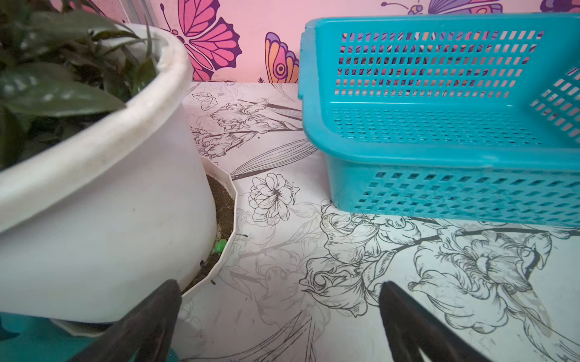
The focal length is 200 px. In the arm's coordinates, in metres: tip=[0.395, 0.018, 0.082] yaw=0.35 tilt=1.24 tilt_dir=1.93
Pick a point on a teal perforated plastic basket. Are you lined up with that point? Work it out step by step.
Teal perforated plastic basket: at (442, 116)
Where the gripper would land if lowered vertically: (283, 325)
Error right in the image ≈ 0.237 m
Error up in the image ≈ 0.240 m
Image right, in the arm's axes = (cos(yaw), sin(yaw)) = (cos(0.35), sin(0.35)) = (0.939, 0.343)
Image up, in the arm's axes = (-sin(yaw), cos(yaw)) = (-0.343, 0.939)
Move = error right * image right + error up * image up = 0.237 * (0.939, 0.343) + 0.240 * (-0.343, 0.939) = (0.140, 0.307) m
New position = tip + move = (0.395, 0.018) + (0.140, 0.307) = (0.535, 0.325) m
Length of the move = sqrt(0.140^2 + 0.307^2) = 0.337 m
Lined up (within 0.02 m)? 0.337 >= 0.02, so no
